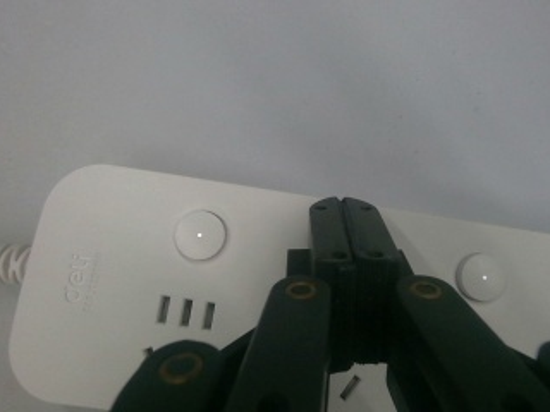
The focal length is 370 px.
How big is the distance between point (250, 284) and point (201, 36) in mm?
105

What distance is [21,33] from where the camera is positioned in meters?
0.153

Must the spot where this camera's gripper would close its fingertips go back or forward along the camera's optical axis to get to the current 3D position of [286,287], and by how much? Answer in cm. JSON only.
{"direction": "back", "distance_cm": 4.0}

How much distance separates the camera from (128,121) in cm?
14.9

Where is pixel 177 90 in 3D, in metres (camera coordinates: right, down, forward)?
(-0.038, -0.046, 0.151)

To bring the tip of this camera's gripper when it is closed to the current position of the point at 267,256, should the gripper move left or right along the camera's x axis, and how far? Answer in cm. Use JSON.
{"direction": "left", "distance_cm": 1.8}

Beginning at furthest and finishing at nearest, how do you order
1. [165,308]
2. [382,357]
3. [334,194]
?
1. [334,194]
2. [165,308]
3. [382,357]

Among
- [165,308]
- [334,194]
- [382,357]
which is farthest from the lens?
[334,194]

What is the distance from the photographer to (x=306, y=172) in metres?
0.147

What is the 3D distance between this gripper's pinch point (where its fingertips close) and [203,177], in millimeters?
58

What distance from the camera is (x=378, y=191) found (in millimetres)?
146

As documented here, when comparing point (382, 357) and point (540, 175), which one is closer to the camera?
point (382, 357)

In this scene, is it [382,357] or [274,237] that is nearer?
[382,357]

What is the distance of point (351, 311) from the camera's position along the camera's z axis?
7.3cm

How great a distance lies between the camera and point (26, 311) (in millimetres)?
108

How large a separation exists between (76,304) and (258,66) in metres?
0.108

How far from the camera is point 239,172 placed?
0.146 metres

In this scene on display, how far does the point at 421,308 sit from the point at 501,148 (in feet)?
0.384

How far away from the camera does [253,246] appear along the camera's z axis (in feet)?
0.362

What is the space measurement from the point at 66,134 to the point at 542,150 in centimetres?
19.2

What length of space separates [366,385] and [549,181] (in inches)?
4.66

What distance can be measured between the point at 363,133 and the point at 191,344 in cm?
11.3

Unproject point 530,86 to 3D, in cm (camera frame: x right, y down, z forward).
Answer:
(11.0, -5.1, 15.3)

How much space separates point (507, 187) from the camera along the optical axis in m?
0.147

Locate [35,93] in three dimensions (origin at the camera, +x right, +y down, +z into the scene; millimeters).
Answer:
(-92, -44, 150)

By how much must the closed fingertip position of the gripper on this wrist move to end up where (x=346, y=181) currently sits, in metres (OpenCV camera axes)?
(0.012, -0.016, 0.035)

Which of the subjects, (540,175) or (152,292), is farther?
(540,175)
